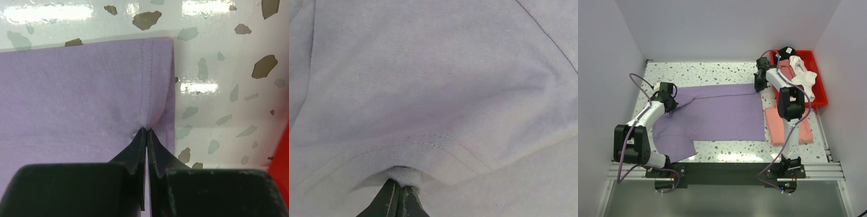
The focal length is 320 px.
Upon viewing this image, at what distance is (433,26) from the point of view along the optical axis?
0.668 feet

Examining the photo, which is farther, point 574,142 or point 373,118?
point 574,142

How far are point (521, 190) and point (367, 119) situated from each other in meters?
0.123

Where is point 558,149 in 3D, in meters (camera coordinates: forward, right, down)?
(0.233, 0.091, 0.030)

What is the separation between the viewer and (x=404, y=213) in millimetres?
98

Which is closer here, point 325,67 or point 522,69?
point 325,67

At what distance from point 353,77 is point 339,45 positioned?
0.83 inches

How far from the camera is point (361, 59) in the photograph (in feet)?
0.646

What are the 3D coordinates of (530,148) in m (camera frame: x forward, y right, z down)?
(0.221, 0.067, 0.028)

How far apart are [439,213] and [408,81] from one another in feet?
0.313

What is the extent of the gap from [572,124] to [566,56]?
47 millimetres

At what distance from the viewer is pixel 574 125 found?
0.225m

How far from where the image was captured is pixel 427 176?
0.212 metres

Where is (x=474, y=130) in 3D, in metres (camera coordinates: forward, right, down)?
(0.207, 0.026, 0.014)

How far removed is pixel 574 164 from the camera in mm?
237

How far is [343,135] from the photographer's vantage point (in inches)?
7.80

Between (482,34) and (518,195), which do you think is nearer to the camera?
(482,34)

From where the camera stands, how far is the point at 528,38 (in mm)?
217

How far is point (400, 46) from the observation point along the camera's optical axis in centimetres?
20.1

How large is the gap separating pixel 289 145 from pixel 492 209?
0.483 feet

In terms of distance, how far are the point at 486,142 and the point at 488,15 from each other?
0.268 feet
